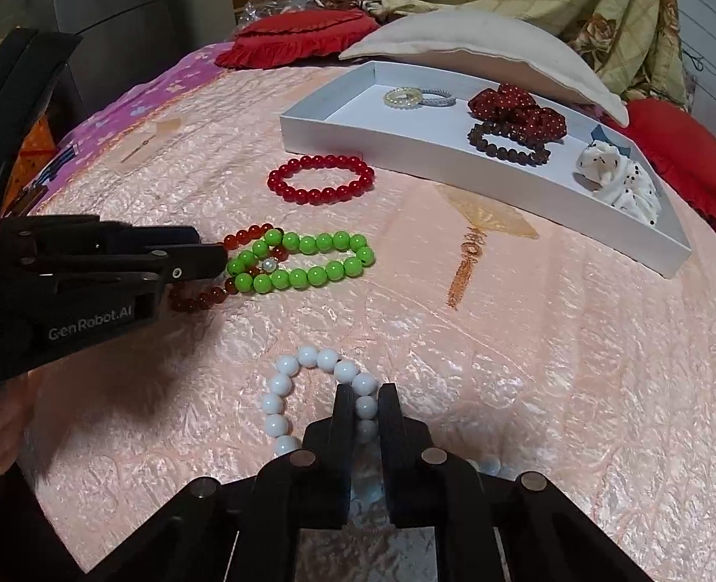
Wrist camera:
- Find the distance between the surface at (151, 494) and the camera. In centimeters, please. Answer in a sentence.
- The depth of the surface at (151, 494) is 9.6 centimeters.
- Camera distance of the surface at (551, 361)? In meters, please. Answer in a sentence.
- In camera coordinates, the surface at (551, 361) has a depth of 0.131 meters.
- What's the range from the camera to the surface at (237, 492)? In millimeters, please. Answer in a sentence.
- Seen from the camera, the surface at (237, 492) lies at a depth of 65 millimeters.
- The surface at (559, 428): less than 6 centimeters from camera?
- no
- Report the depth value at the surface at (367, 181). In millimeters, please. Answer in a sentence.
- The z-distance from the camera to the surface at (367, 181) is 203 millimeters.
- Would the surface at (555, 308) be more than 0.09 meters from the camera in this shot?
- yes
